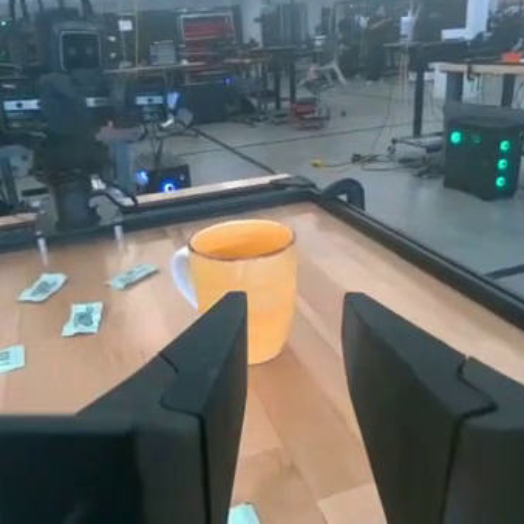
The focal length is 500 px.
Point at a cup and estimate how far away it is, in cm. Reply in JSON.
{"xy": [249, 271], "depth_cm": 37.3}
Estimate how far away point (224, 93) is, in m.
4.66
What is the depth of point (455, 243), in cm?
270.5
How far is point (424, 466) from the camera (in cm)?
6.7
